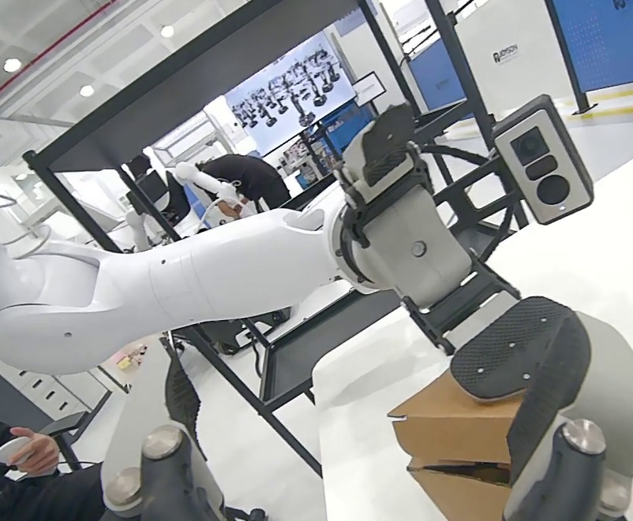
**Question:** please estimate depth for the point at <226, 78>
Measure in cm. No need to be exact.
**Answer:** 88 cm

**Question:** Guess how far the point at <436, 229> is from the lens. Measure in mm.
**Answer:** 201 mm

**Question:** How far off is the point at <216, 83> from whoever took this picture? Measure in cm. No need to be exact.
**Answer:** 87 cm

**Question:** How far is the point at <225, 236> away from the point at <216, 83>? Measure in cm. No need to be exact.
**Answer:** 64 cm

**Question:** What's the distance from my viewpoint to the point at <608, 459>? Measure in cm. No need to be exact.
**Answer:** 6 cm

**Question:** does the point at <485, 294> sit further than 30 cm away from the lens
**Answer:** No

